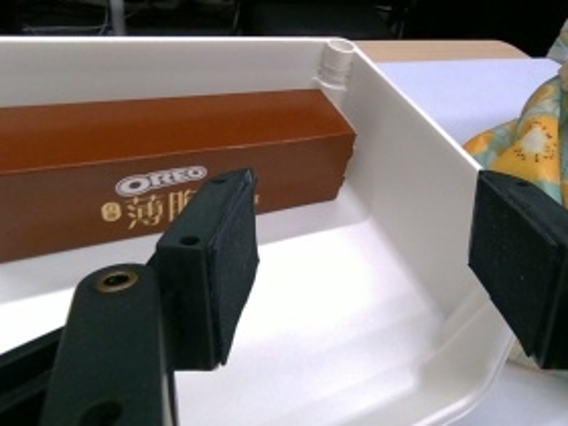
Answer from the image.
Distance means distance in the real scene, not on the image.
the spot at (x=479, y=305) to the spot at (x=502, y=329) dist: 2.6 cm
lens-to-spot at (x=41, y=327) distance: 20.1 cm
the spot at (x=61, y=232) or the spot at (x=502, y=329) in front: The spot at (x=502, y=329)
